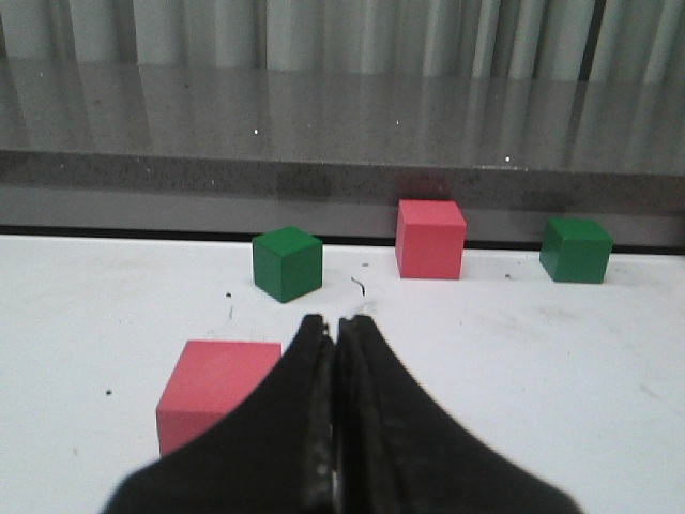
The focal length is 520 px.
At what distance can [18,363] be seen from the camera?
39.1 centimetres

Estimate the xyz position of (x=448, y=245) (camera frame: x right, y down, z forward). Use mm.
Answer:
(102, 12, 505)

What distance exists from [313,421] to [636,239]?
60.2 cm

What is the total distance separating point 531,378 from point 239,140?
0.401m

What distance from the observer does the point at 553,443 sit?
1.116 ft

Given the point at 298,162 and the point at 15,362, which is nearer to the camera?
the point at 15,362

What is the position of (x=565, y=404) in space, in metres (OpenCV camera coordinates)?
(0.157, 0.120, 0.373)

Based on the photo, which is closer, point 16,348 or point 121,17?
point 16,348

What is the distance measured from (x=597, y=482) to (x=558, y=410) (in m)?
0.059

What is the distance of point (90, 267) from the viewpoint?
0.523 meters

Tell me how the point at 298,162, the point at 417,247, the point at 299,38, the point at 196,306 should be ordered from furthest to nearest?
the point at 299,38 → the point at 298,162 → the point at 417,247 → the point at 196,306

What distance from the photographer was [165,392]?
11.01 inches

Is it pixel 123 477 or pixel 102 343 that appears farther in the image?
pixel 102 343

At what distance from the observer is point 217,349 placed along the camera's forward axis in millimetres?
311

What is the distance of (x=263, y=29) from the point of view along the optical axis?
109.3cm

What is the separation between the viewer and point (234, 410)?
3.06 inches

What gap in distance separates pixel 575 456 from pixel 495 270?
238 mm

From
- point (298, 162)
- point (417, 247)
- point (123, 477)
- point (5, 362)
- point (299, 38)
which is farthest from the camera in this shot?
point (299, 38)

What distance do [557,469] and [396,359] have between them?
28.0cm

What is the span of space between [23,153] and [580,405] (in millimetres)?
566

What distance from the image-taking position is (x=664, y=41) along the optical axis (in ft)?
3.461

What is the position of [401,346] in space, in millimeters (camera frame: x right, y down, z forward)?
(47, 91, 425)

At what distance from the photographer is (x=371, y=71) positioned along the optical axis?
1091mm
